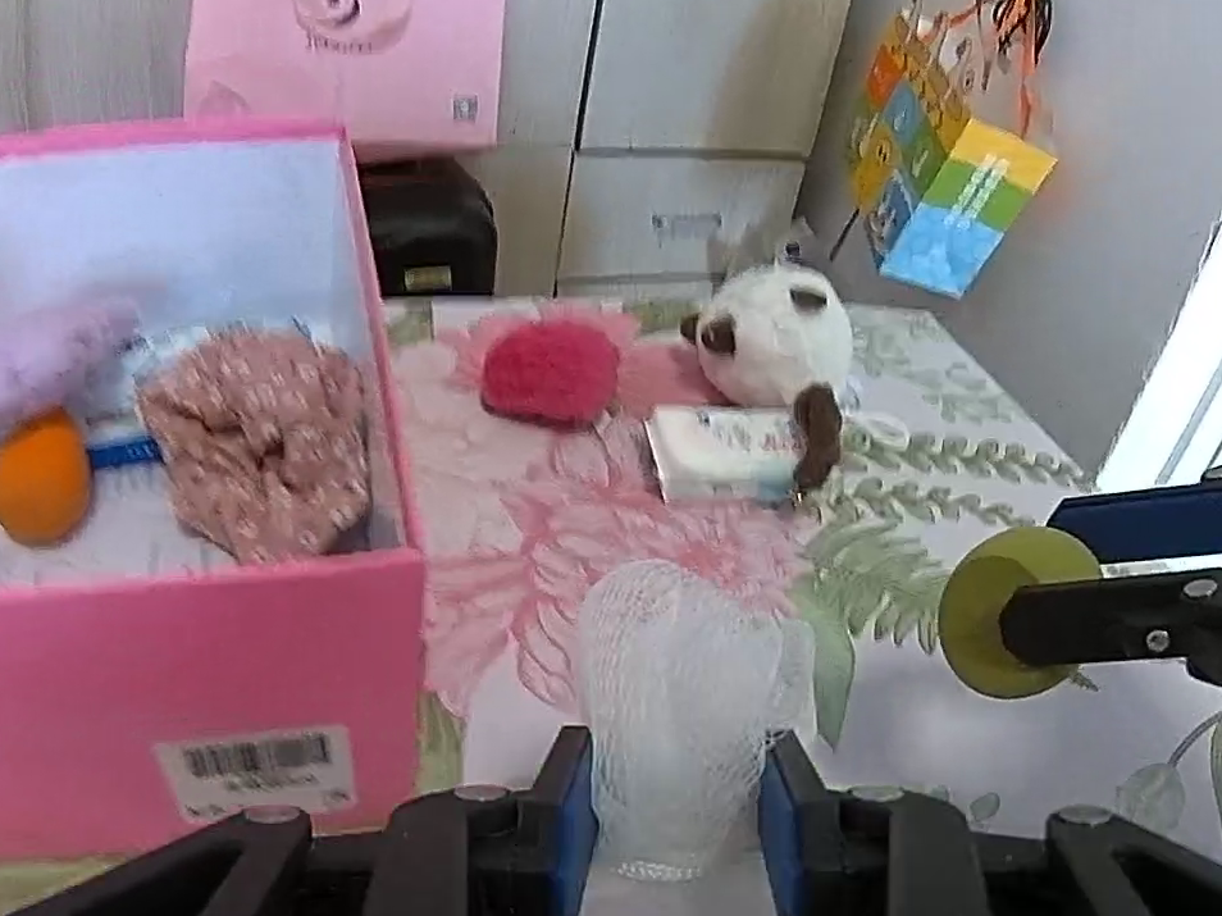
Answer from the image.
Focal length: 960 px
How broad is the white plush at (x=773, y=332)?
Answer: 75 mm
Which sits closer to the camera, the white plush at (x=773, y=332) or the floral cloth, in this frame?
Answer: The floral cloth
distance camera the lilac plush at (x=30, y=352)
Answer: 276 mm
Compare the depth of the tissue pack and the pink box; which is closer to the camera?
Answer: The pink box
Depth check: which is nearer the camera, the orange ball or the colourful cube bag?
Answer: The orange ball
